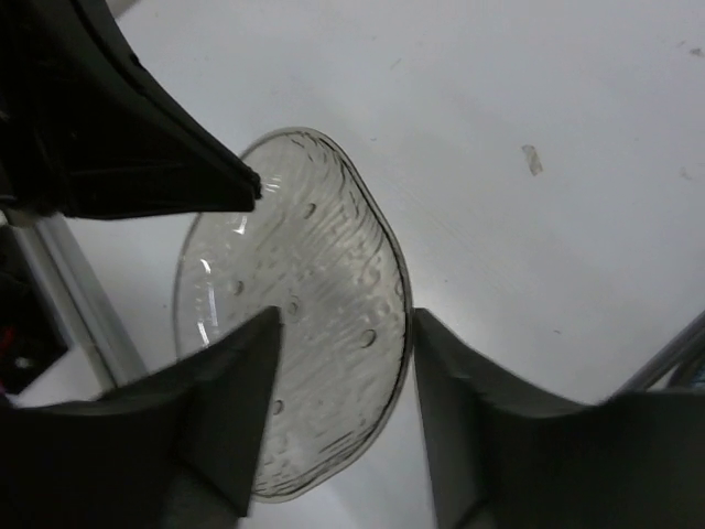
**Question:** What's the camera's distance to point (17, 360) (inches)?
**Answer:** 16.8 inches.

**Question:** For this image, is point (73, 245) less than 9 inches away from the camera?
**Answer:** No.

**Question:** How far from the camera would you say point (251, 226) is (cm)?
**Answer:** 21.2 centimetres.

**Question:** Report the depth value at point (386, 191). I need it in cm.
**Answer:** 39.7 centimetres.

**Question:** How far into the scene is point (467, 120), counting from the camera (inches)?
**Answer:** 15.7 inches.

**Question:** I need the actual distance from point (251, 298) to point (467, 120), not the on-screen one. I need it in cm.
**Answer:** 28.9 centimetres.

